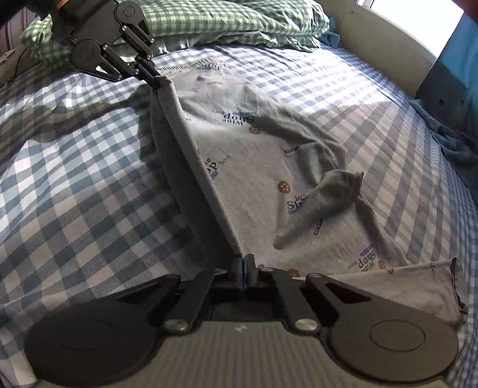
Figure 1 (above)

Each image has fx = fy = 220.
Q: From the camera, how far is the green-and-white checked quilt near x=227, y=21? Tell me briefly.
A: It's roughly 38.2 cm from the lens.
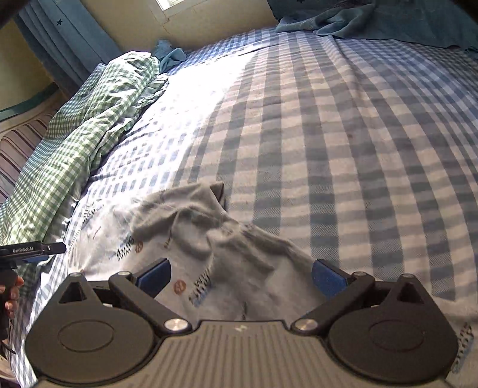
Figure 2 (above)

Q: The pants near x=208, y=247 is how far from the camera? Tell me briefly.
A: I'd estimate 24.1 cm.
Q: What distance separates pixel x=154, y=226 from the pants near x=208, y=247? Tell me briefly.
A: Roughly 9.1 cm.
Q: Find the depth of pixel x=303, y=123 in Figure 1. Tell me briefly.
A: It's 29.2 cm away.
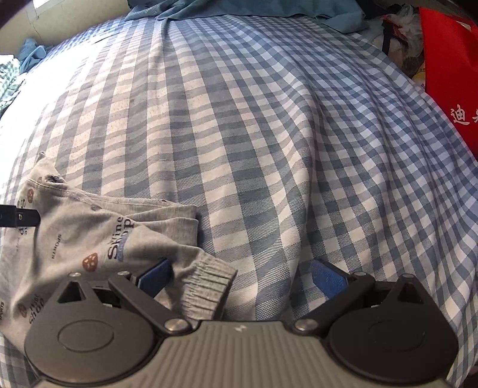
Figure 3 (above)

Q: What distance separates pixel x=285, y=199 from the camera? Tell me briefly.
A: 20.4 cm or so.
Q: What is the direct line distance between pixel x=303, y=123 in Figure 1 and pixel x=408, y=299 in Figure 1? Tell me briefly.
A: I get 26.8 cm.
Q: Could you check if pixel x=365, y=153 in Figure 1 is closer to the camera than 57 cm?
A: Yes
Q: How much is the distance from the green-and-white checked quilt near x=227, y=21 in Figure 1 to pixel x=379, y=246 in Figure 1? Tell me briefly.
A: Somewhere around 54.5 cm.
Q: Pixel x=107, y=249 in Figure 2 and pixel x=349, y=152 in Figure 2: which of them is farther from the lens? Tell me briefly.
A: Pixel x=107, y=249 in Figure 2 is further.
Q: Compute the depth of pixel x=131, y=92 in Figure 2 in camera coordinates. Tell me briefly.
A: Estimated at 54.5 cm.
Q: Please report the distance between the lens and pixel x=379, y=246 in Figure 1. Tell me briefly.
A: 24.1 cm, roughly.
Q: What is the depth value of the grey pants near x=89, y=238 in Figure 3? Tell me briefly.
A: Approximately 15.1 cm.
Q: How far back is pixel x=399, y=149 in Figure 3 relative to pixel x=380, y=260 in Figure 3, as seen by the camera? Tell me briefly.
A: That's about 7.6 cm.
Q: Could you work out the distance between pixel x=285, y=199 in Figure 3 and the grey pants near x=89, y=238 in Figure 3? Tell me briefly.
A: That's roughly 17.8 cm.
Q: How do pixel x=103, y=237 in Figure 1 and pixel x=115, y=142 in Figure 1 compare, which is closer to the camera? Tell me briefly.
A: Pixel x=103, y=237 in Figure 1 sits closer.
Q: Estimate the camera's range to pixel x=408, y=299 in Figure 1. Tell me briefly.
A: That's 18.0 cm.
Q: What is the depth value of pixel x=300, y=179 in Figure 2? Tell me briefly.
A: The depth is 25.6 cm.
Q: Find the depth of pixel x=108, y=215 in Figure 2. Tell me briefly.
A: 32.5 cm from the camera.
